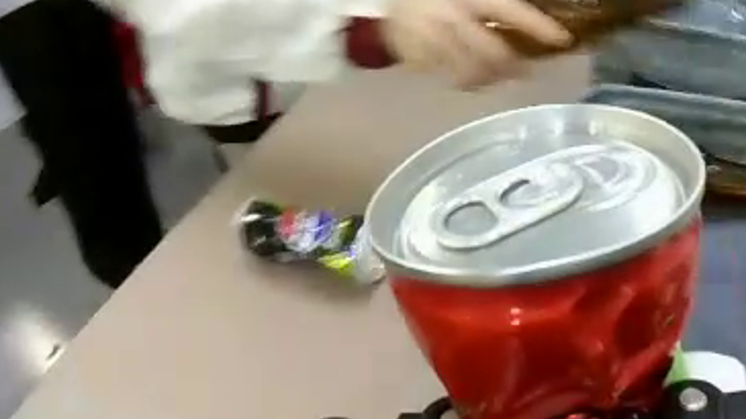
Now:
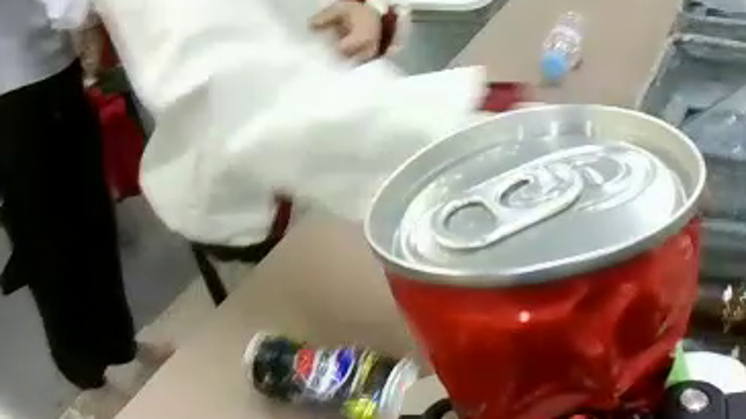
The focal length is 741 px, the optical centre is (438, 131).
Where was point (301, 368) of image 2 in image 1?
[285, 230]
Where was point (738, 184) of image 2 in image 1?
[699, 56]
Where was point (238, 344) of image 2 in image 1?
[230, 211]
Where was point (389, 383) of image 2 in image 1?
[361, 244]
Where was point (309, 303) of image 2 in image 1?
[299, 179]
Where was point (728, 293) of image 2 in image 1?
hidden
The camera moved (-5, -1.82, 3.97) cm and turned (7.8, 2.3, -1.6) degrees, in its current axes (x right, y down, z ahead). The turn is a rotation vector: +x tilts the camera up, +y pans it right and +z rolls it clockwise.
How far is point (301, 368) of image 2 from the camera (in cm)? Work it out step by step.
Same point in image 1: (285, 230)
Lens distortion: too large to triangulate
Depth ~ 53.0 cm
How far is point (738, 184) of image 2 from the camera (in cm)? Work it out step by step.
Same point in image 1: (699, 56)
Lens distortion: too large to triangulate
Depth ~ 60.3 cm
